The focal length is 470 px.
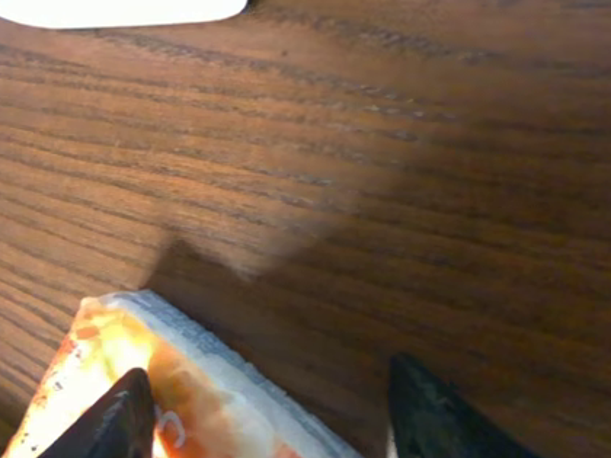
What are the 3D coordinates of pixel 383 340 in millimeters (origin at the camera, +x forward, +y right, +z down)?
(100, 16, 23)

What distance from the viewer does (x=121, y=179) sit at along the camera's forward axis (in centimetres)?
12.3

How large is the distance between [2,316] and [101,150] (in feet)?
0.221

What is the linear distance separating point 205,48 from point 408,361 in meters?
0.084

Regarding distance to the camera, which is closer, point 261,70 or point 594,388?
point 594,388

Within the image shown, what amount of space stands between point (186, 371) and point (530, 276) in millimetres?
69

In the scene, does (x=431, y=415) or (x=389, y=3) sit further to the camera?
(x=389, y=3)

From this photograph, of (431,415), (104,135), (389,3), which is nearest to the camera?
(431,415)

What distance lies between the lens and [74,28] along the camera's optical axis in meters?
0.128

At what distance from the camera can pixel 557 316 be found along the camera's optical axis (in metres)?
0.088

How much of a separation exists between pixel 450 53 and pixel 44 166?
0.375ft

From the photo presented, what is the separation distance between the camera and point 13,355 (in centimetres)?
14.2

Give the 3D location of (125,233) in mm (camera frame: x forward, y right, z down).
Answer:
(123, -49, 1)

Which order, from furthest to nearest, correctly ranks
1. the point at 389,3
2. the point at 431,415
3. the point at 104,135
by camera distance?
the point at 104,135, the point at 389,3, the point at 431,415

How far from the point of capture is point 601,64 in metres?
0.085

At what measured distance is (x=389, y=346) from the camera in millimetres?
99

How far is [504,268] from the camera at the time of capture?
0.299 ft

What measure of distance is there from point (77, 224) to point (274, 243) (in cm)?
6.2

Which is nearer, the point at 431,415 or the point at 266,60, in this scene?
the point at 431,415

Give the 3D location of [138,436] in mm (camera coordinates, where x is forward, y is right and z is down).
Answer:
(73, -27, 33)

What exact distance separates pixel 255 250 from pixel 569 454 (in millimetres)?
71

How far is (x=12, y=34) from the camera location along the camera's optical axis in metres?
0.138

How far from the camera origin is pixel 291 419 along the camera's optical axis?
0.323 ft
